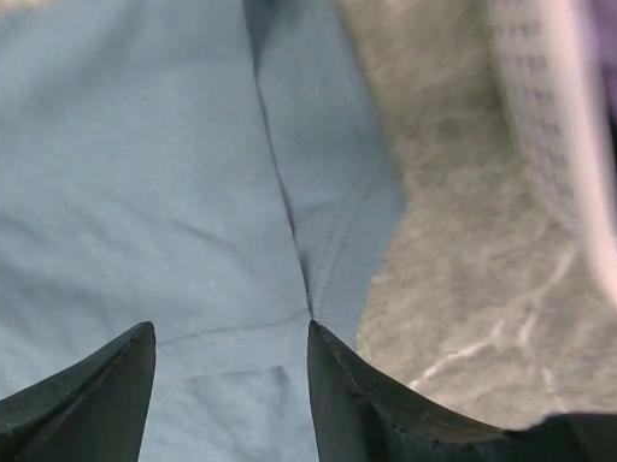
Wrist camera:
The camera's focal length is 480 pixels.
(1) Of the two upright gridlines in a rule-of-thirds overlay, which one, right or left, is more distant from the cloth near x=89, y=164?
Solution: right
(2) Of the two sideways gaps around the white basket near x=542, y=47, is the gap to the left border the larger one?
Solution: yes
